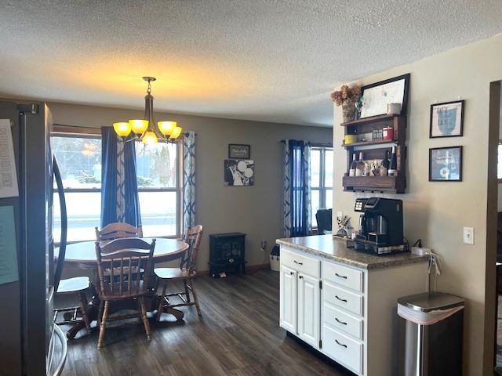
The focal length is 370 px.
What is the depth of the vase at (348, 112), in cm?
337.7
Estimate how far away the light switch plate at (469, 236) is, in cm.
252.5
